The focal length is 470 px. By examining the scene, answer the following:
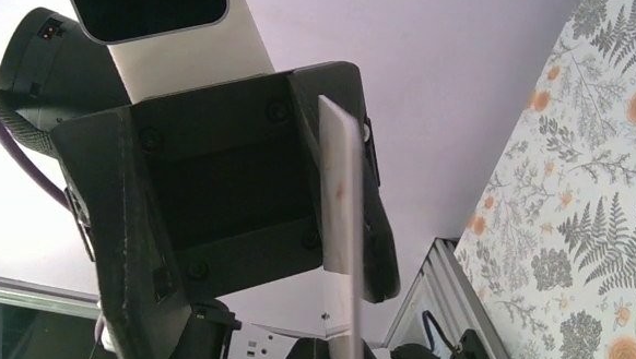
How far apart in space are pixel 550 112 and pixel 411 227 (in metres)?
0.31

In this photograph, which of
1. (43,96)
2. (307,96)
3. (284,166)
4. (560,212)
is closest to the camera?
(307,96)

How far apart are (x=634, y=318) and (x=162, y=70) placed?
1.505 ft

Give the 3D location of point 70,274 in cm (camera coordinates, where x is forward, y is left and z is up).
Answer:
(83.7, 44.1, -16.9)

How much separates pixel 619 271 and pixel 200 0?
0.47m

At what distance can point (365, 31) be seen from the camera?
67.0 cm

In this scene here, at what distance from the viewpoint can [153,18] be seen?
0.461 ft

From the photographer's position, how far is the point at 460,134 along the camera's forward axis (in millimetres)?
752

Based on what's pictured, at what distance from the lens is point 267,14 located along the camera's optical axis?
654 millimetres

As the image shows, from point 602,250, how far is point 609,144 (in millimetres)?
116

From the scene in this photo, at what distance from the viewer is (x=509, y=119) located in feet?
2.44

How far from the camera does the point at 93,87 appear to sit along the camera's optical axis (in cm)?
20.7

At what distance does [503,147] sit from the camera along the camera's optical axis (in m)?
0.77

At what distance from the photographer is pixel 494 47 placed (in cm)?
69.0

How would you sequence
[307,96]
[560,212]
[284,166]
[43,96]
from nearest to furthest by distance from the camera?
1. [307,96]
2. [284,166]
3. [43,96]
4. [560,212]

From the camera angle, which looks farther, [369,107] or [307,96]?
[369,107]

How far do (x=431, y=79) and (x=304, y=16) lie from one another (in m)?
0.21

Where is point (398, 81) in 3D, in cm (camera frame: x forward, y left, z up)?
(70.6, -12.1, 14.7)

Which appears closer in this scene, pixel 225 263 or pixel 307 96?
pixel 307 96

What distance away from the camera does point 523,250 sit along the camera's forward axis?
1.956 feet

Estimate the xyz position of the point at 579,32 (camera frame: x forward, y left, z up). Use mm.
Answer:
(593, -335, 189)

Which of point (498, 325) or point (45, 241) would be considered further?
point (45, 241)

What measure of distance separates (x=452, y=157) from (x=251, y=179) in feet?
2.18
